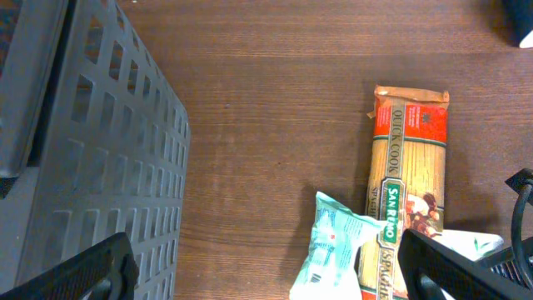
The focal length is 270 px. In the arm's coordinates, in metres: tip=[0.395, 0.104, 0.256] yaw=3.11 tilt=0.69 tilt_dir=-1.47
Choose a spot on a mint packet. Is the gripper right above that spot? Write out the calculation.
Mint packet: at (343, 229)
Where the gripper would land: (287, 223)
Gap right in the picture ≈ 0.064 m
Gap up in the picture ≈ -0.005 m
Picture right, in the arm's axes = (cos(yaw), sin(yaw)) = (cos(3.11), sin(3.11)) = (-1.000, 0.032)
Picture up, in the arm's axes = (-sin(yaw), cos(yaw)) = (-0.032, -1.000)
Move = gap right * picture right + gap up * picture up = 0.064 * (-1.000, 0.032) + (-0.005) * (-0.032, -1.000) = (-0.064, 0.007) m
Goal = tip + move = (0.395, 0.104) + (-0.064, 0.007) = (0.331, 0.111) m
Distance to move = sqrt((-0.064)^2 + 0.007^2) = 0.064 m
Lined up (within 0.02 m)? 0.064 >= 0.02, so no
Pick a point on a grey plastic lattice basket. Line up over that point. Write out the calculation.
Grey plastic lattice basket: at (110, 183)
Where the gripper would land: (287, 223)
Gap right in the picture ≈ -0.109 m
Gap up in the picture ≈ 0.030 m
Picture right, in the arm's axes = (cos(yaw), sin(yaw)) = (cos(3.11), sin(3.11)) = (-1.000, 0.032)
Picture up, in the arm's axes = (-sin(yaw), cos(yaw)) = (-0.032, -1.000)
Move = gap right * picture right + gap up * picture up = -0.109 * (-1.000, 0.032) + 0.030 * (-0.032, -1.000) = (0.108, -0.033) m
Goal = tip + move = (0.395, 0.104) + (0.108, -0.033) = (0.503, 0.071) m
Distance to move = sqrt(0.108^2 + (-0.033)^2) = 0.113 m
Lined up already (within 0.02 m)? 0.113 >= 0.02, so no
